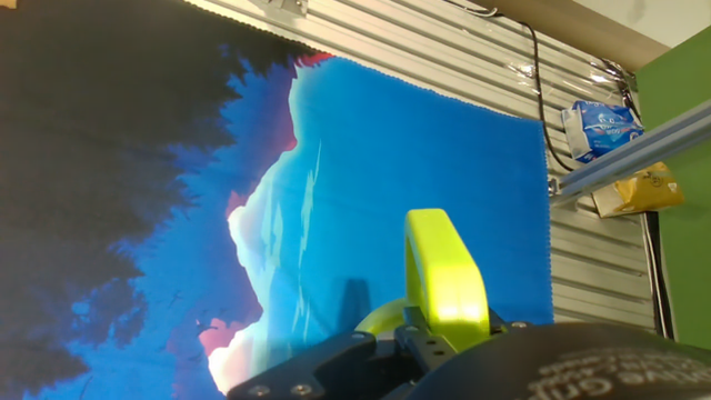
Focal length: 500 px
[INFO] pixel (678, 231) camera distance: 84.7 centimetres.
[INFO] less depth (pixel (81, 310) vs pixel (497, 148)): Pixel (81, 310).
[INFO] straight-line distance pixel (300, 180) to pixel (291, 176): 1.2 centimetres.
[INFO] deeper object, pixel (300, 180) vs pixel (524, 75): Pixel (524, 75).
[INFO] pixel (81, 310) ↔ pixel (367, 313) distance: 29.7 centimetres.
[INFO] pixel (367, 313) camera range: 59.6 centimetres.
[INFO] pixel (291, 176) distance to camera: 62.1 centimetres.
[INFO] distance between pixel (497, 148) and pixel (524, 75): 18.7 centimetres.
